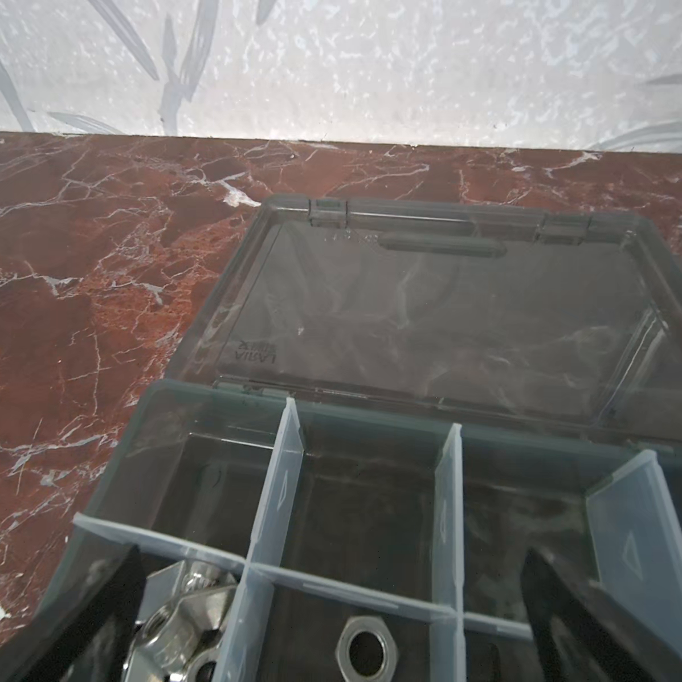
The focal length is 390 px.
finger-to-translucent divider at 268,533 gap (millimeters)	63
